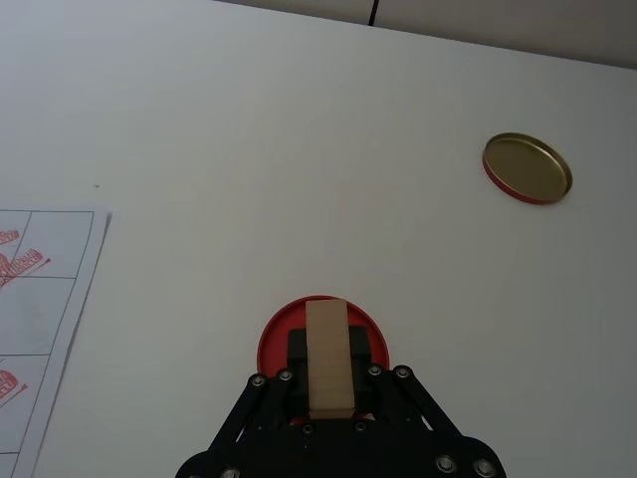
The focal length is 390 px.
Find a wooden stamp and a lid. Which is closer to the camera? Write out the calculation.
Wooden stamp: pixel (328, 344), depth ~ 15.3 cm
Lid: pixel (527, 167), depth ~ 29.5 cm
Depths: 15.3 < 29.5
Answer: wooden stamp
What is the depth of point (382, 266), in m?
0.239
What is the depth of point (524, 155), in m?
0.300
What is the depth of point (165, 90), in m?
0.280
